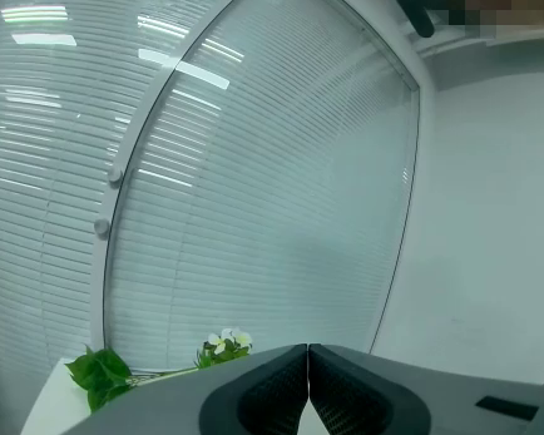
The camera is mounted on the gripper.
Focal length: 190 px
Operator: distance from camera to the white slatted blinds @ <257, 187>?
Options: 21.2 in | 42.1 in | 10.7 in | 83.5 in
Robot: 21.2 in
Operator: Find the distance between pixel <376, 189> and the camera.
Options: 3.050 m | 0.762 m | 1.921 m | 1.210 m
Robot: 0.762 m
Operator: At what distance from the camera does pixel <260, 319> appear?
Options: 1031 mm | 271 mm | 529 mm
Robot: 529 mm
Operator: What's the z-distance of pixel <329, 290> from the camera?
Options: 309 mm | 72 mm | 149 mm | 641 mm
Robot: 641 mm
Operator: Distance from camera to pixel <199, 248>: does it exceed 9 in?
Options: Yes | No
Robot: Yes
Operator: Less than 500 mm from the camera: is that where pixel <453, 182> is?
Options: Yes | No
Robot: No
